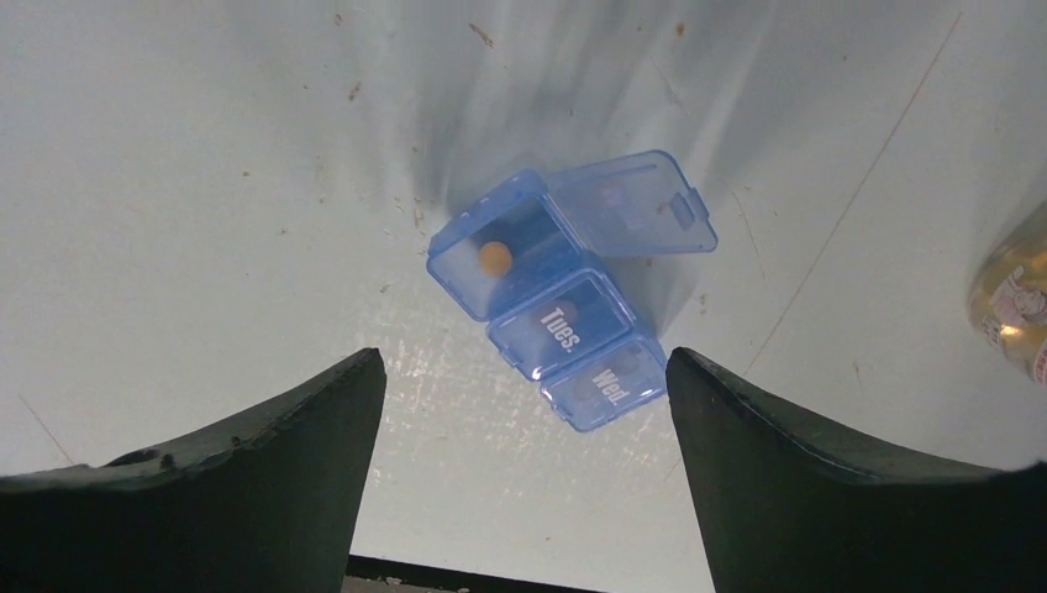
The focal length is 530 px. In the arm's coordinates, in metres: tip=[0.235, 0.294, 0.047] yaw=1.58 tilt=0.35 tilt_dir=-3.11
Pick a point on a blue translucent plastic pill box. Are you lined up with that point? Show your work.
Blue translucent plastic pill box: at (562, 303)
Where the gripper would land: (526, 344)
Gap right in the image ~ 0.010 m
Gap up in the image ~ 0.013 m
Image right, in the arm's axes = (cos(yaw), sin(yaw)) = (cos(1.58), sin(1.58)) = (-0.009, 1.000)
Image up, in the arm's axes = (-sin(yaw), cos(yaw)) = (-1.000, -0.009)
Move = gap right * image right + gap up * image up = 0.010 * (-0.009, 1.000) + 0.013 * (-1.000, -0.009) = (-0.013, 0.010) m
New position = tip + move = (0.235, 0.294) + (-0.013, 0.010) = (0.222, 0.304) m
Length of the move = sqrt((-0.013)**2 + 0.010**2) = 0.016 m
Lined up (within 0.02 m)? 0.016 < 0.02, so yes
